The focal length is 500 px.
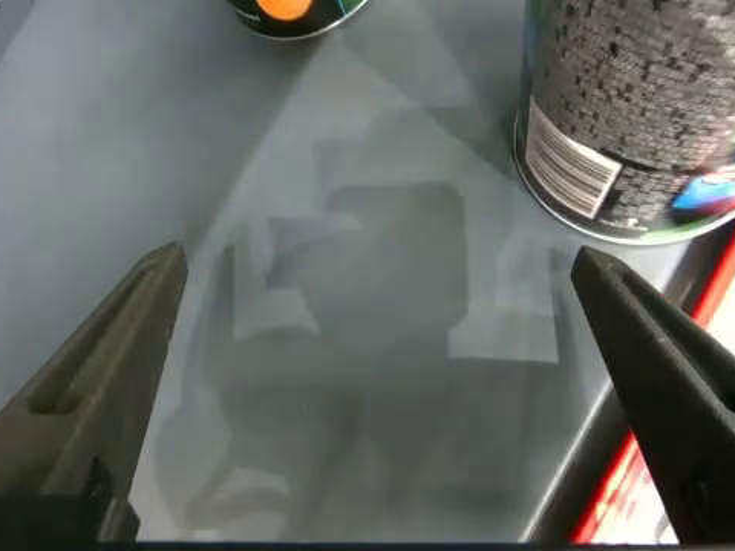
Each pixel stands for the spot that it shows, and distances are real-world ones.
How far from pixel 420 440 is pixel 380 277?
0.047m

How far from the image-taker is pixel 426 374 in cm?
14.1

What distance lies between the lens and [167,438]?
155 mm

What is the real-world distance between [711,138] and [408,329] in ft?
0.270

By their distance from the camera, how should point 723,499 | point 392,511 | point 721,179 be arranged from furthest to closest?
point 392,511, point 721,179, point 723,499

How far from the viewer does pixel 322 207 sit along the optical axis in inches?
6.20

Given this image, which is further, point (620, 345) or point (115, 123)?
point (115, 123)

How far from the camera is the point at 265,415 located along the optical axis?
0.479 feet

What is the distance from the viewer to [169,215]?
17.7 cm

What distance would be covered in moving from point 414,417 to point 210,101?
13.4 centimetres

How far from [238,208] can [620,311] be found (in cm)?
11.9

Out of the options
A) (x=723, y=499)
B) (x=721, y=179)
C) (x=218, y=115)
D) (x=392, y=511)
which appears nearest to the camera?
(x=723, y=499)

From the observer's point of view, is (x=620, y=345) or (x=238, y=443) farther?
(x=238, y=443)

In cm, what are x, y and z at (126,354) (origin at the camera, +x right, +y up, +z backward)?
(-4.4, -1.4, -8.8)

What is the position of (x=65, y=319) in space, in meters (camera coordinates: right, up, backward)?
(-0.113, -0.016, -0.181)

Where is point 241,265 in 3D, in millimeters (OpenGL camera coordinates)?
(-41, 3, -162)

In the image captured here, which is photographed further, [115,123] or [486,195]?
[115,123]

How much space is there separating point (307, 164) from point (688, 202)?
106mm

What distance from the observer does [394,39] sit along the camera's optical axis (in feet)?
0.542

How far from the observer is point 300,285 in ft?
0.502

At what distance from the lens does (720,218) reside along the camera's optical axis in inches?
4.91

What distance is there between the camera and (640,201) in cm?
11.4

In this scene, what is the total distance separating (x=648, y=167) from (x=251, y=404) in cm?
11.9
